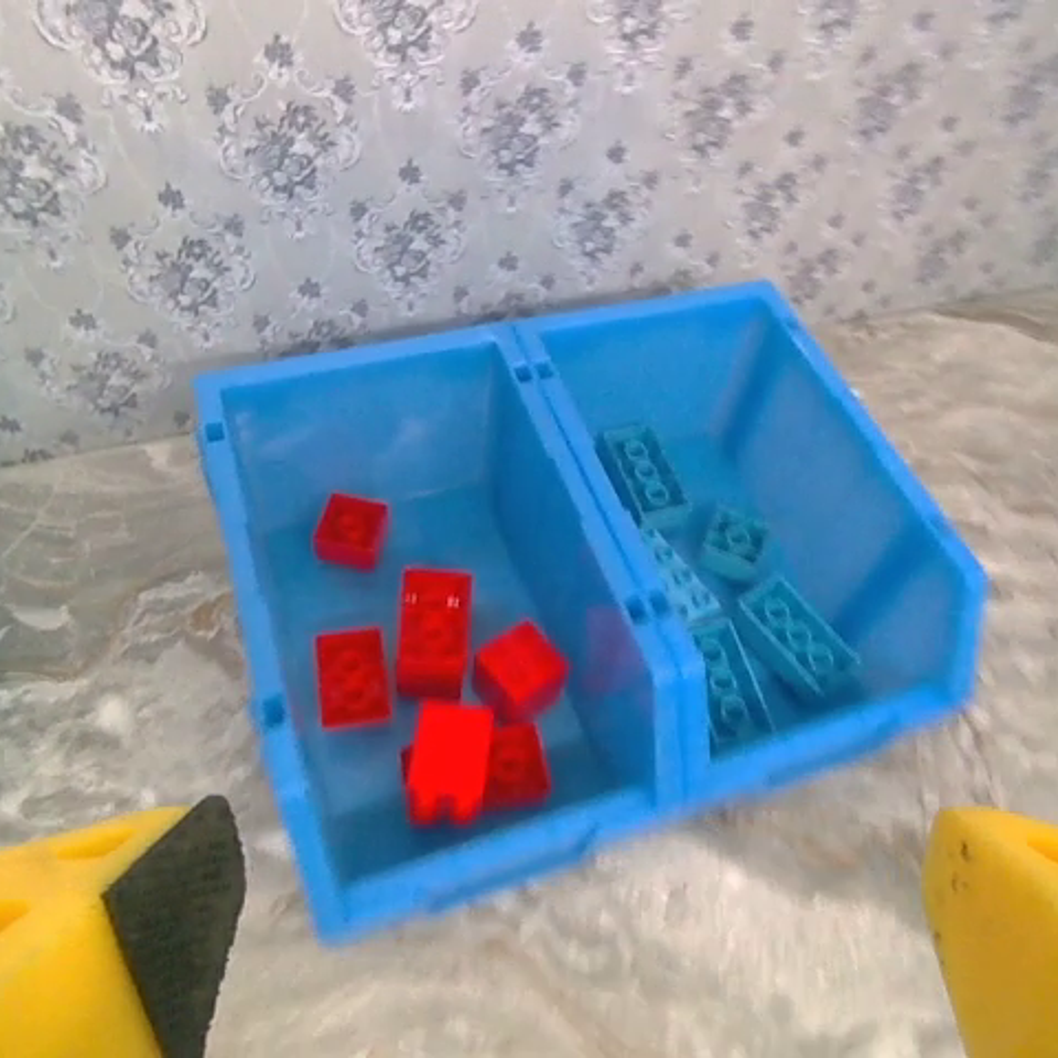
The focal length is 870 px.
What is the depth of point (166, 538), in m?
0.468
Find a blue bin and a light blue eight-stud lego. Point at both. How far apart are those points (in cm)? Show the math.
Blue bin: pixel (435, 428), depth ~ 45.4 cm
Light blue eight-stud lego: pixel (779, 627), depth ~ 45.3 cm
Offset across the image ~ 20.8 cm
Depth offset = 45.4 - 45.3 = 0.1 cm
Straight-line distance = sqrt(offset across the image**2 + depth offset**2) = sqrt(20.8**2 + 0.1**2) = 20.8 cm
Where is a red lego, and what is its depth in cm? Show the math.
Position in the image: (353, 527)
Edge pixels: (319, 523), (385, 539)
Span in the image = sqrt((385 - 319)**2 + (539 - 523)**2) = 68 px
True span ~ 3.6 cm
Depth = focal length * true span / span in the image = 870 * 3.6 / 68 = 46.1 cm
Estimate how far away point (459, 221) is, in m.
0.478
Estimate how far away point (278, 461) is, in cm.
42.9
